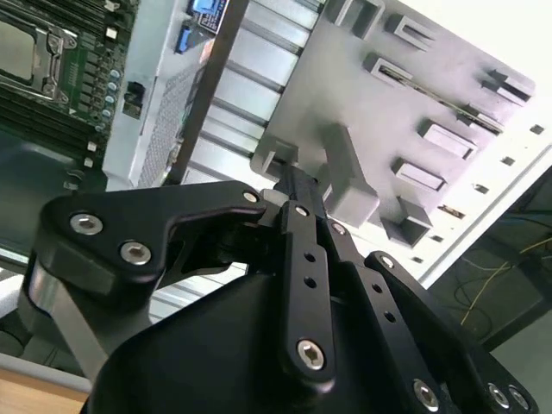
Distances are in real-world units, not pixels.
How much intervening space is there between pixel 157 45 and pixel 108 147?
0.220 ft

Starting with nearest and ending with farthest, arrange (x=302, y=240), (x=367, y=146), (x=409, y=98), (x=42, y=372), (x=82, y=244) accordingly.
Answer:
(x=82, y=244), (x=302, y=240), (x=409, y=98), (x=367, y=146), (x=42, y=372)

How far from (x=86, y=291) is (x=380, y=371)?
64mm

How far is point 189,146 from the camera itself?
35.6 centimetres

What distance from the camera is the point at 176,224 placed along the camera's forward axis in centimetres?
8.9

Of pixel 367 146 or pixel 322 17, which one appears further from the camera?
pixel 367 146

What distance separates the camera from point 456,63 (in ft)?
1.030

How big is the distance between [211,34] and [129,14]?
77 millimetres

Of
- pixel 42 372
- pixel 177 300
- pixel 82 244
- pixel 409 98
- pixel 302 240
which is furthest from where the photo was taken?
pixel 42 372

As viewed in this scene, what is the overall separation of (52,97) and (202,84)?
0.493 ft

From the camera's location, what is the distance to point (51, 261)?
0.070m

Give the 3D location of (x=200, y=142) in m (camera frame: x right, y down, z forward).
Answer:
(-0.081, -0.068, 0.374)

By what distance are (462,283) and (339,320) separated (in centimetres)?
175.0

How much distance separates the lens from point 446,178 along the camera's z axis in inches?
14.81

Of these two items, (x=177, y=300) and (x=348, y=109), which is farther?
(x=177, y=300)

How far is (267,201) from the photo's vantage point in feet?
0.436

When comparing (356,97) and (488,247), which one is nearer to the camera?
(356,97)

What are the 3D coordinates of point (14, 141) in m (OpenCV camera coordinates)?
(-0.273, -0.067, 0.354)

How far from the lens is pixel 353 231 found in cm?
43.0

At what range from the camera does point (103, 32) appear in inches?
11.66

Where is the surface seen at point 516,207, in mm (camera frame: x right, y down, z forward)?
(918, 11, 1284)

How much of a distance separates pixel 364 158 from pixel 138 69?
0.840ft

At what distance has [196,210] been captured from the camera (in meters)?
0.096
